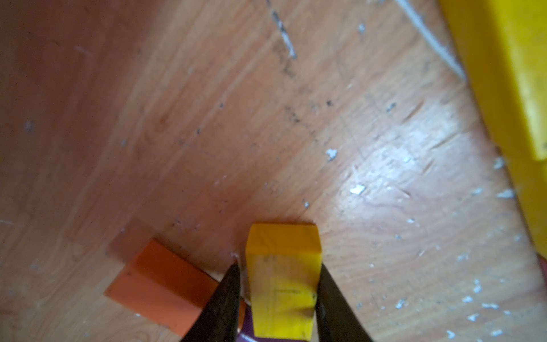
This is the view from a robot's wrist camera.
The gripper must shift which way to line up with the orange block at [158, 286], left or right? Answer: left
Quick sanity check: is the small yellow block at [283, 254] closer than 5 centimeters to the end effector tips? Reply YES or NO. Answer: YES
